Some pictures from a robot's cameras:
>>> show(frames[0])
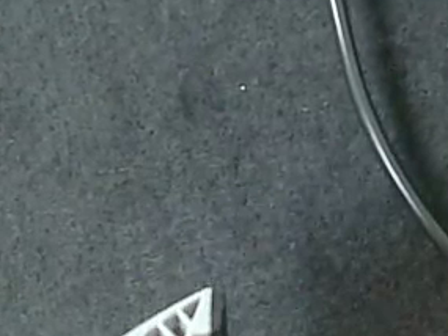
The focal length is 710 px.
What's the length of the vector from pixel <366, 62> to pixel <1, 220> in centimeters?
9.3
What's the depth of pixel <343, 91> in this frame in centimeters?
14.7
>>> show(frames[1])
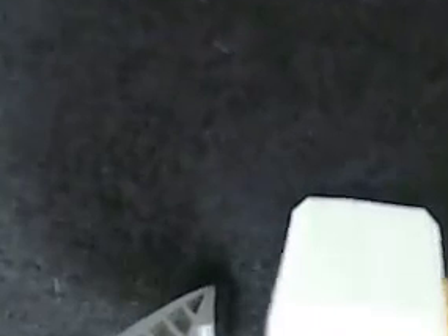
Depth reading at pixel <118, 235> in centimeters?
12.7
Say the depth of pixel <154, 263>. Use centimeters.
13.0
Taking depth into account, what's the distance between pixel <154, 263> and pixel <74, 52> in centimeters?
4.1
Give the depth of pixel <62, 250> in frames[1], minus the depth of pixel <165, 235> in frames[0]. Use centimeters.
-2.8
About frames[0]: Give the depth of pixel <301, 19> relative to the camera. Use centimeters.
15.2
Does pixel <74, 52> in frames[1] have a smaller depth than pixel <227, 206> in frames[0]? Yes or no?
yes
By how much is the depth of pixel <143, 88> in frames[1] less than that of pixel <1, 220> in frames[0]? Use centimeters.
5.9
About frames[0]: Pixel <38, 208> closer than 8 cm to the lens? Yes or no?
no
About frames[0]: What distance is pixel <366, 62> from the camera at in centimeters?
14.6
